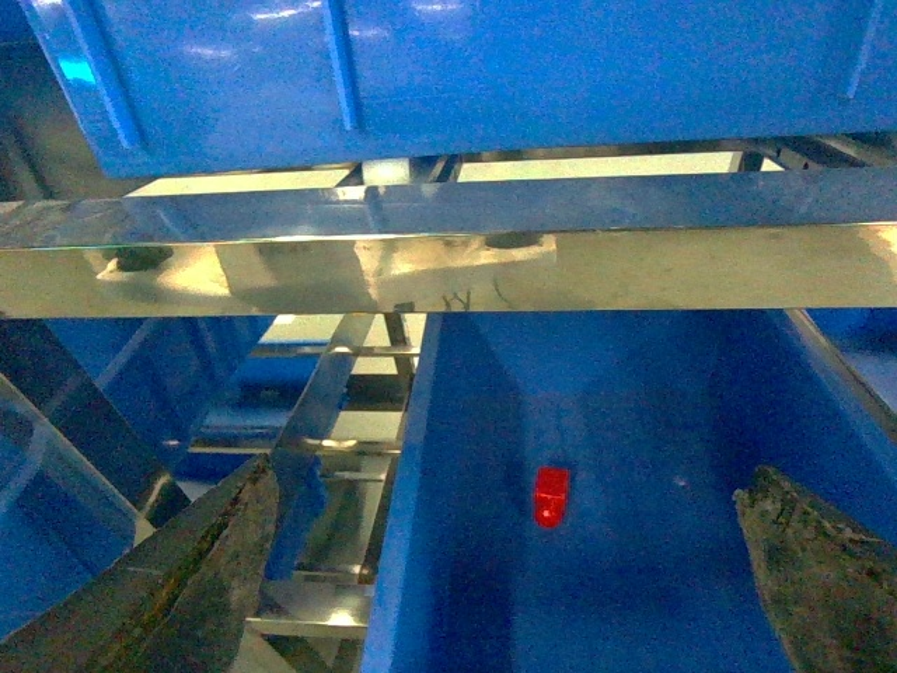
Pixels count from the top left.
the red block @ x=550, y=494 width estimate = 0.036 metres
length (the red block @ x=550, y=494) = 0.062 metres
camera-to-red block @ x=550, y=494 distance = 0.563 metres
